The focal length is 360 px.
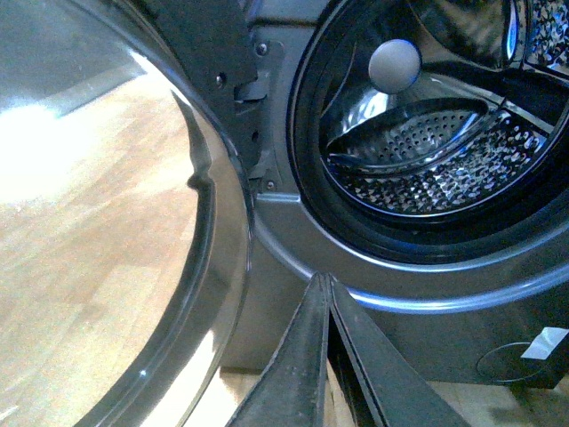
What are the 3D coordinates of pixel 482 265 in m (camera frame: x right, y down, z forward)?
(0.263, 0.062, 0.469)

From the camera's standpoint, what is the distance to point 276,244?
46.4 cm

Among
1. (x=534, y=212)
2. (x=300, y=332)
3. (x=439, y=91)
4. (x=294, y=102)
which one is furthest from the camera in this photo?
(x=439, y=91)

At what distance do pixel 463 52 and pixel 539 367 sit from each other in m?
0.61

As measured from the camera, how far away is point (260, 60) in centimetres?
34.1

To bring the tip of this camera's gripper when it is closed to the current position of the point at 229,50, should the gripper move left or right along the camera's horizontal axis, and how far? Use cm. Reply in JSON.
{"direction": "left", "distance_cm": 5.3}

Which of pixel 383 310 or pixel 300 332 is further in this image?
pixel 383 310

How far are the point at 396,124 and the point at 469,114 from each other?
16.1 centimetres

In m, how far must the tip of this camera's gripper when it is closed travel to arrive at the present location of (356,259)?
0.39

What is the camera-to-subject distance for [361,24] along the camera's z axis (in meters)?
0.32

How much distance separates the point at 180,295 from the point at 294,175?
18.8 cm

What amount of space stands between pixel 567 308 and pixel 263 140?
1.576ft

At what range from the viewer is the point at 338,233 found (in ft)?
1.51

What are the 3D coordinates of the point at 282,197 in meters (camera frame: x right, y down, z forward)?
(-0.002, -0.025, 0.429)

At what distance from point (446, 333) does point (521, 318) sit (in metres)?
0.10

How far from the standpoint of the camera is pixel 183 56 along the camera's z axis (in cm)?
24.0

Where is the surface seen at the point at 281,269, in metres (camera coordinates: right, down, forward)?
(-0.004, 0.070, 0.487)

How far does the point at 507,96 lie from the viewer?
2.446ft

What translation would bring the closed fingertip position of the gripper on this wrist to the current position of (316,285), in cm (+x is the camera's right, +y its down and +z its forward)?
(-0.2, -0.2, -1.1)

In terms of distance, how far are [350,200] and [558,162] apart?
25.9 cm

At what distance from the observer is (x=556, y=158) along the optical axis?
440 mm

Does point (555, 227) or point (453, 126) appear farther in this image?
point (453, 126)

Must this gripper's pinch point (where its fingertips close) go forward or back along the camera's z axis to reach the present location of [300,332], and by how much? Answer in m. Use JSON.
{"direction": "back", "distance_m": 0.028}

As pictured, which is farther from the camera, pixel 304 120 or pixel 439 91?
pixel 439 91

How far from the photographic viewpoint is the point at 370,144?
33.34 inches

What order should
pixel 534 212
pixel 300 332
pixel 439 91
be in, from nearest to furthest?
pixel 300 332
pixel 534 212
pixel 439 91

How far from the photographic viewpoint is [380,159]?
2.831 ft
